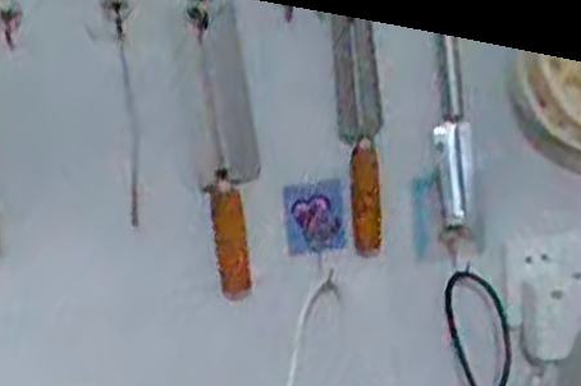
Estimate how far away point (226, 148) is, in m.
0.81
